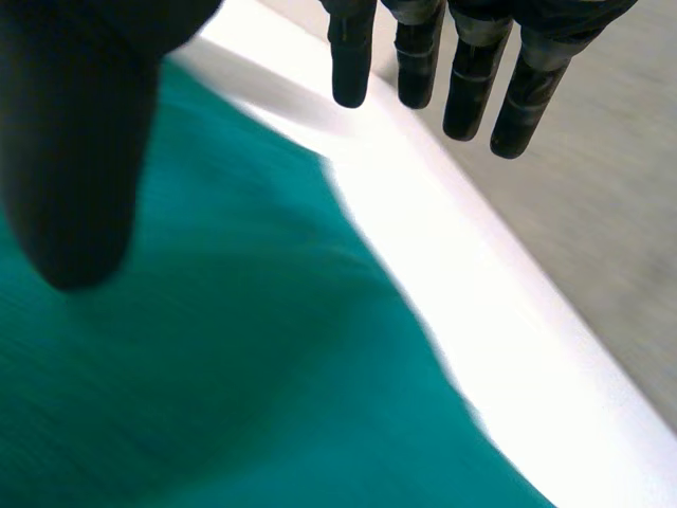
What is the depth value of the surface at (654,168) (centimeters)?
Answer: 52.5 cm from the camera.
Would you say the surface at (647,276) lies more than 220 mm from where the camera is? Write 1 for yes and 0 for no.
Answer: 1
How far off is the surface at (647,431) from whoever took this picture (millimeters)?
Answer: Approximately 457 mm.
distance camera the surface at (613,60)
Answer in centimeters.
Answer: 57.4 cm.
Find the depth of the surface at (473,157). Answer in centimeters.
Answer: About 71.2 cm from the camera.
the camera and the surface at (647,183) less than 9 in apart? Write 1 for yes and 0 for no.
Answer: 0
